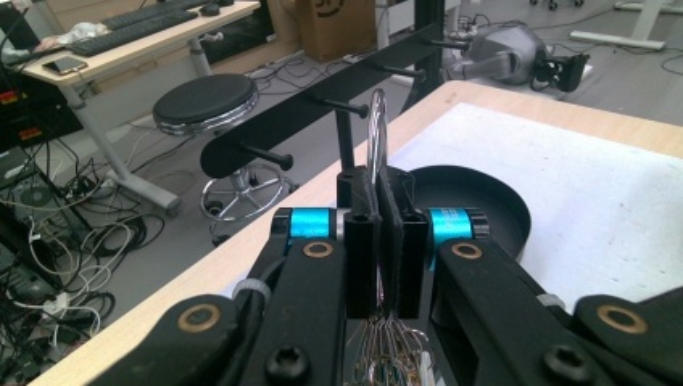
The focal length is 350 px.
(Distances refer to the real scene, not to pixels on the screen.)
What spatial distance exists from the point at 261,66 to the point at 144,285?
1.90m

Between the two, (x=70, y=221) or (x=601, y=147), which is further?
(x=70, y=221)

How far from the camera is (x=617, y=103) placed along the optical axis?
166.2 centimetres

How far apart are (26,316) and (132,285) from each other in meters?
0.31

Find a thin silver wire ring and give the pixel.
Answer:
[376,134]

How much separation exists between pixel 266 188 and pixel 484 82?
1255 millimetres

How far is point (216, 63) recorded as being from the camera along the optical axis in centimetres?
242.6

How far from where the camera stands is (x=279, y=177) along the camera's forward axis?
57.61 inches

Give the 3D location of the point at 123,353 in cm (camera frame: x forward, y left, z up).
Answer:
(33.1, 20.9, -15.3)

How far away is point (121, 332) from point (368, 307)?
1.198 feet

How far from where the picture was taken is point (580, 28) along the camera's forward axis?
93.62 inches

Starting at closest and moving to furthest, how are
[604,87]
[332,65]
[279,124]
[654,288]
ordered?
1. [279,124]
2. [654,288]
3. [604,87]
4. [332,65]

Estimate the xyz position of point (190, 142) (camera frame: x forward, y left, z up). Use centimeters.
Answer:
(188.2, 81.4, 27.4)

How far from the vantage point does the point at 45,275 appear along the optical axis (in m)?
1.17

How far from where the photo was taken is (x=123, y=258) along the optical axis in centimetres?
129.6

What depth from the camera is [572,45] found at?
219.5 cm

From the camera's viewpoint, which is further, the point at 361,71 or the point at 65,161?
the point at 65,161

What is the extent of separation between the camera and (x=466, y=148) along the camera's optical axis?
0.48m
